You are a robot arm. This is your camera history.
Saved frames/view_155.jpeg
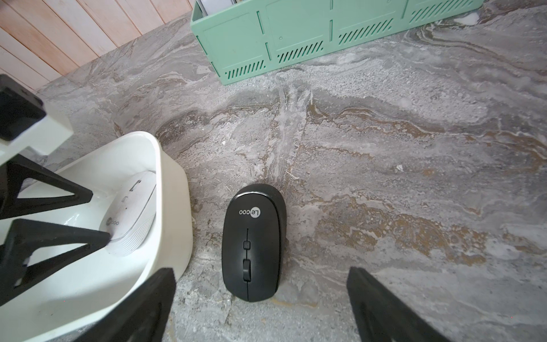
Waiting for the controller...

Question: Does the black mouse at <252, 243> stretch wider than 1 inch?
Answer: yes

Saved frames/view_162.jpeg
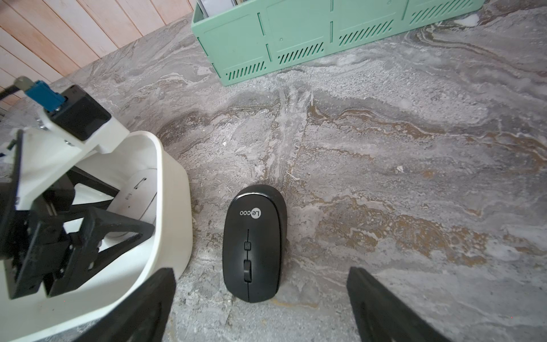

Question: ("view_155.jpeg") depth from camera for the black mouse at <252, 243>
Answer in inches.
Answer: 6.6 inches

